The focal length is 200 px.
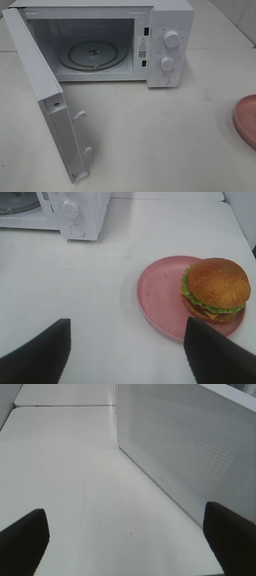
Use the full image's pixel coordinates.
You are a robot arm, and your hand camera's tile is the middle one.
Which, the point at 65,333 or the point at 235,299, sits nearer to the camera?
the point at 65,333

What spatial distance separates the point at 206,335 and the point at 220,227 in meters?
0.56

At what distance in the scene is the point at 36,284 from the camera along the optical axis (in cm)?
44.5

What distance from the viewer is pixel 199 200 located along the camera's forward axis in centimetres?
67.6

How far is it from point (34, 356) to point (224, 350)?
7.4 cm

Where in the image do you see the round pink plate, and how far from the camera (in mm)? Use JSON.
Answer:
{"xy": [160, 300], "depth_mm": 403}

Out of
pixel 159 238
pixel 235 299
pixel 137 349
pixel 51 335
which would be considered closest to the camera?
pixel 51 335

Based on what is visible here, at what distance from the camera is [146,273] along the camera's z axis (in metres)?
0.43

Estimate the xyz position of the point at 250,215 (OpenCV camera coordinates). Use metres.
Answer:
(0.327, -0.174, 0.540)

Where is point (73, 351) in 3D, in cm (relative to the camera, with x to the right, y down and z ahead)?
(-9.4, 12.2, 34.8)

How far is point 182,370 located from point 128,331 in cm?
10.9

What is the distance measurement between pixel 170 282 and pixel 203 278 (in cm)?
10.6

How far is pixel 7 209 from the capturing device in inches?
21.15

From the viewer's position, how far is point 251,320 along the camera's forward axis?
0.38m

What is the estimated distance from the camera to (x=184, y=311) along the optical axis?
387 mm

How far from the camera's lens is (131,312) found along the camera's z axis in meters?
0.40

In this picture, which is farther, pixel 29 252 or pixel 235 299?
pixel 29 252

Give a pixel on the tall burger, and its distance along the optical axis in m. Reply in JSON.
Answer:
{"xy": [214, 289], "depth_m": 0.318}

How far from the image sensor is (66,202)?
0.43 m

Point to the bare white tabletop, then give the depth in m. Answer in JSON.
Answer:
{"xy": [100, 292], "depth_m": 0.430}
